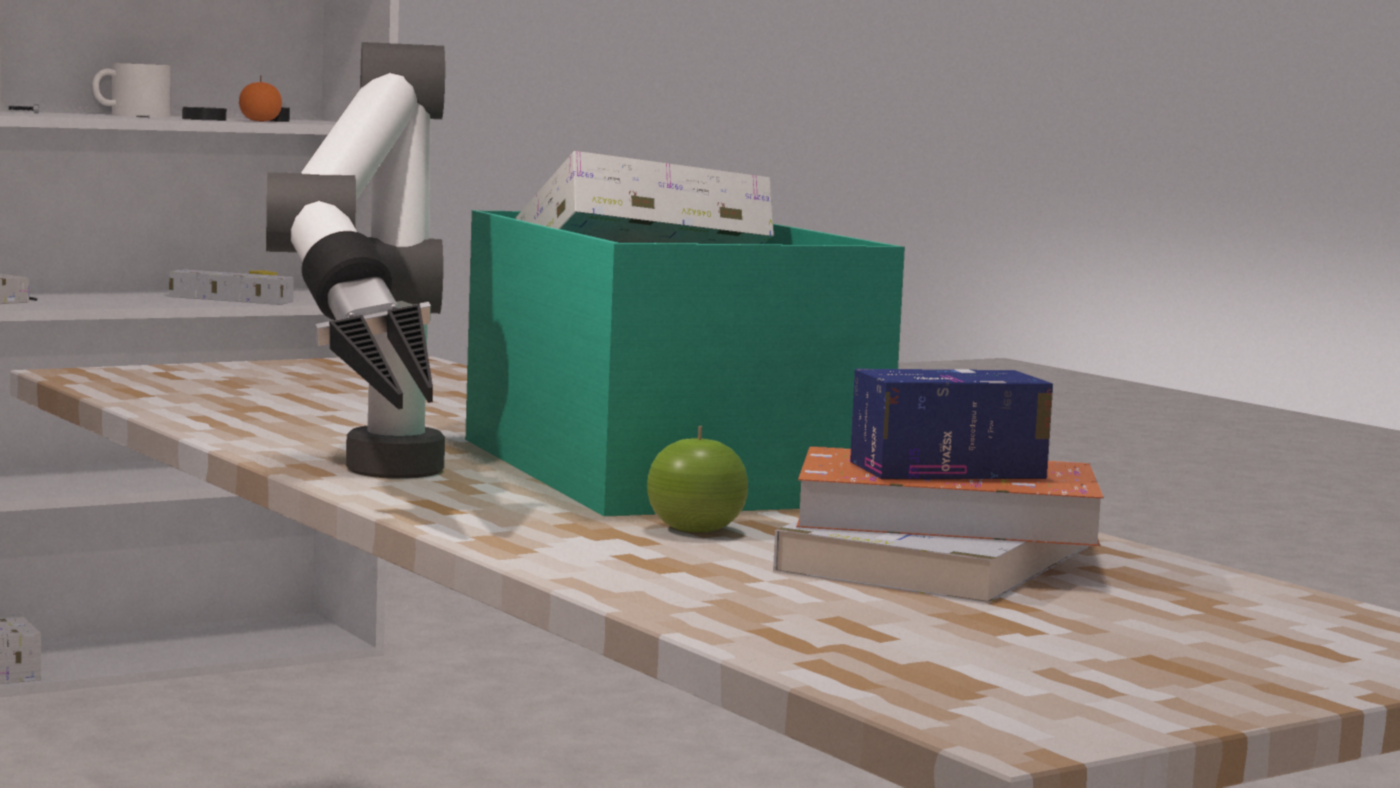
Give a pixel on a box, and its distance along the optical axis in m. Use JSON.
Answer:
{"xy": [951, 424], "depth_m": 1.630}

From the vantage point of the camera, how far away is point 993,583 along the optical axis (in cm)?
154.8

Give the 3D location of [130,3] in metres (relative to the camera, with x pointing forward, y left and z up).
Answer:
(3.581, 0.918, 0.630)

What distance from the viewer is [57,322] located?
3590mm

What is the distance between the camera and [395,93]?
6.227 feet

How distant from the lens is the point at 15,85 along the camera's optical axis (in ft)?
11.491

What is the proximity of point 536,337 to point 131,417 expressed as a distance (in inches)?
19.22

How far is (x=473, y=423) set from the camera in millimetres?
2104

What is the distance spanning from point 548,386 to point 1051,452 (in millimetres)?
4333

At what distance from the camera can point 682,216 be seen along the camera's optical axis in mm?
1988

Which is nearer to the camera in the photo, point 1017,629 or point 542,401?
point 1017,629

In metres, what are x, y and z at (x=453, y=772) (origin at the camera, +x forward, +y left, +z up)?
(3.086, 0.343, -0.526)

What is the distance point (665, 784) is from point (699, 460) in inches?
57.27

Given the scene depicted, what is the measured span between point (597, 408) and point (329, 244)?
250mm

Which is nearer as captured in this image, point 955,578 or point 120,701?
point 955,578

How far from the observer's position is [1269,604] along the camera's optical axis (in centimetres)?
157.1

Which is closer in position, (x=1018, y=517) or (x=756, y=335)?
(x=1018, y=517)

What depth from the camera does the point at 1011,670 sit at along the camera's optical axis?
4.464 ft
